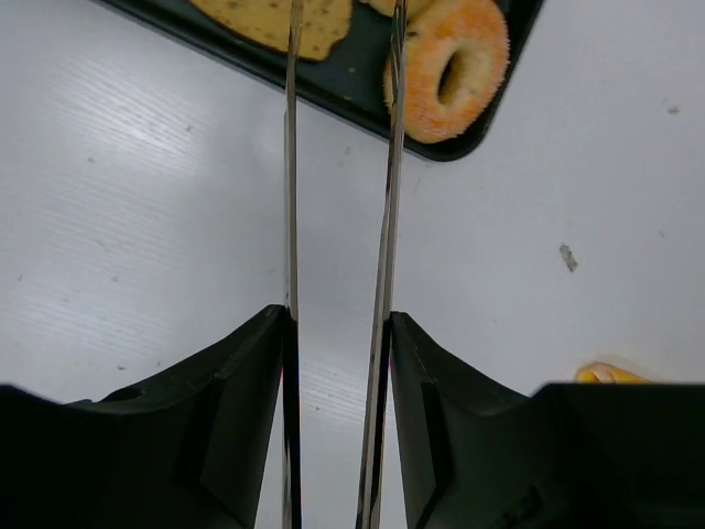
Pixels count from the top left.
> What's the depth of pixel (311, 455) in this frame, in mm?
383
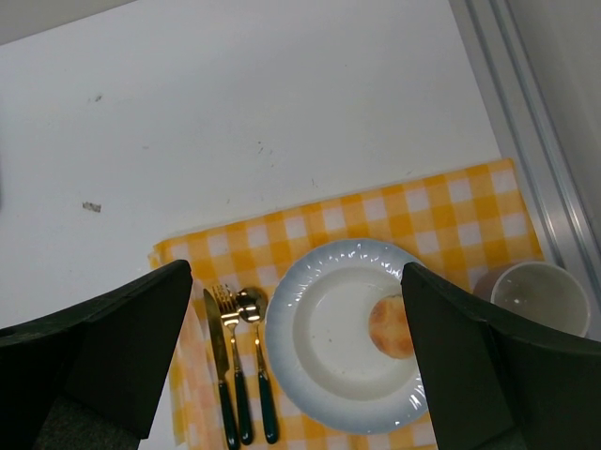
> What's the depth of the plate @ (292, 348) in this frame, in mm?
416
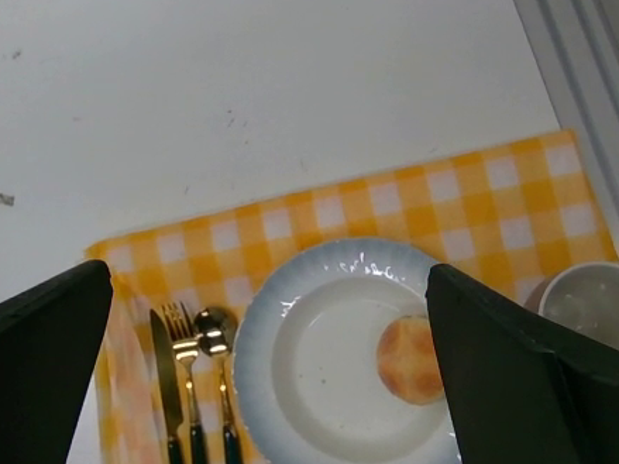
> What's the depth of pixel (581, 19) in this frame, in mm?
524
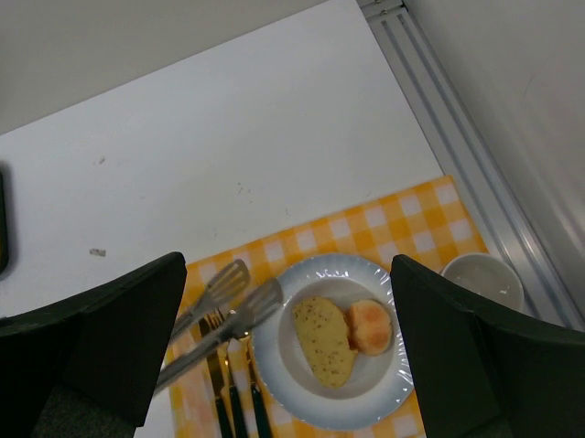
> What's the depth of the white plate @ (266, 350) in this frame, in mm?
455
